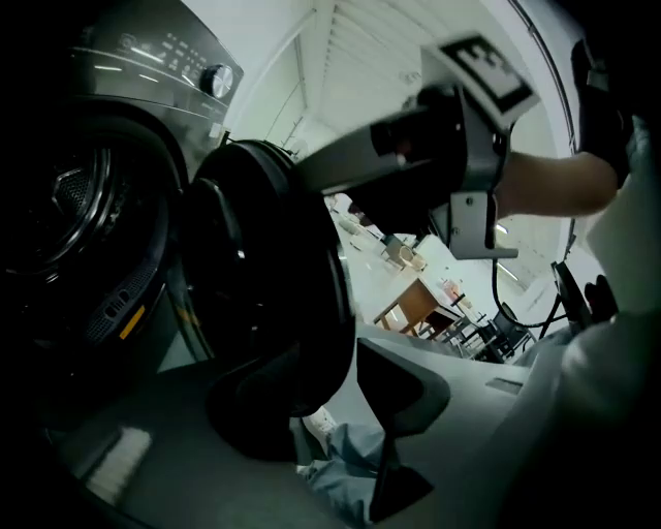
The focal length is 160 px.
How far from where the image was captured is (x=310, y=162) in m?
0.105

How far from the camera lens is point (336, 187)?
0.106 m

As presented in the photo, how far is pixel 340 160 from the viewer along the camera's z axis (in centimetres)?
9.7

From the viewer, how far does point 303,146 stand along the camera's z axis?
2.593 m

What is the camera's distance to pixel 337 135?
4.500 meters

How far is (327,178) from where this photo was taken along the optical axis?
0.337 ft
